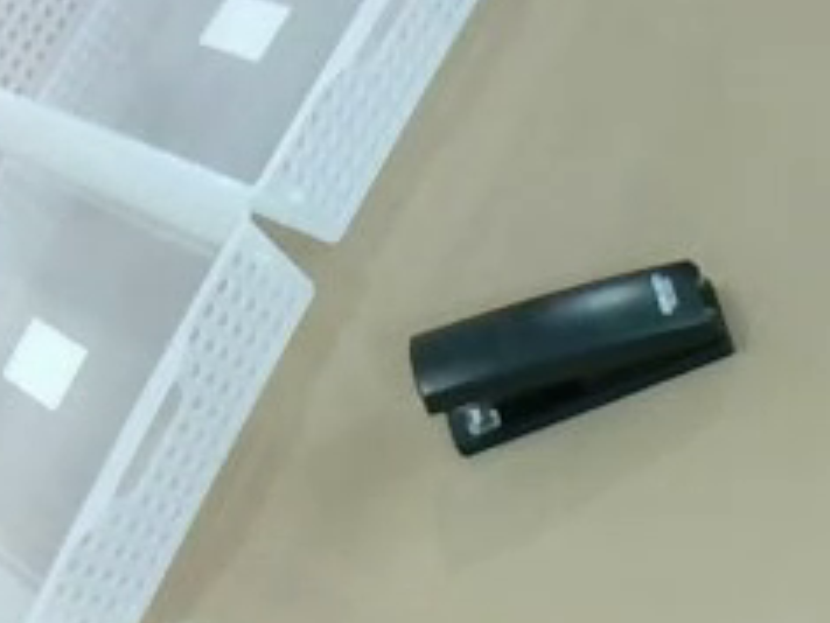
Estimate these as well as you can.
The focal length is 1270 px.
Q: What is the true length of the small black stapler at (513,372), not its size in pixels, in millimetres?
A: ~112 mm
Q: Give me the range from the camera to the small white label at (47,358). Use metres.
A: ~0.619 m
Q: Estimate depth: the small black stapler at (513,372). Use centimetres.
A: ~46.4 cm
